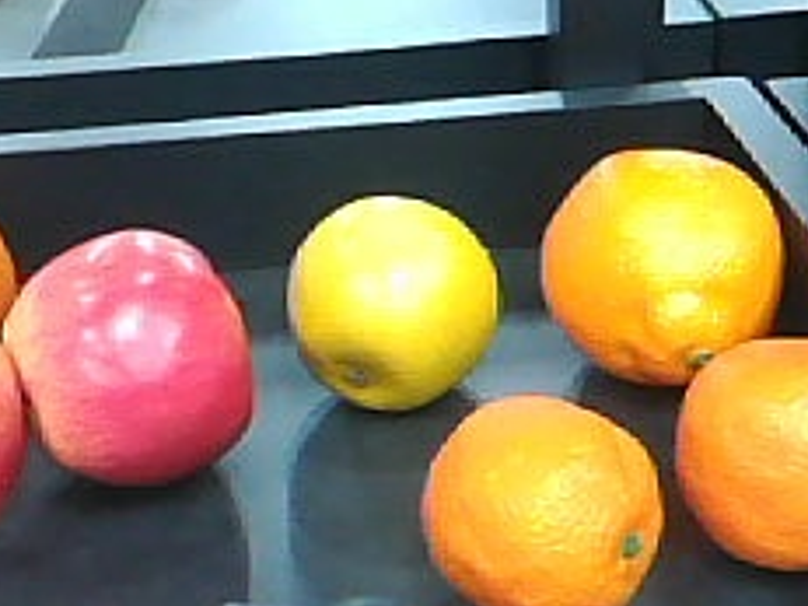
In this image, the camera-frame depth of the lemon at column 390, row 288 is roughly 65.4 centimeters.
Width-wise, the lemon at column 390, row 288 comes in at 8.1 centimeters.
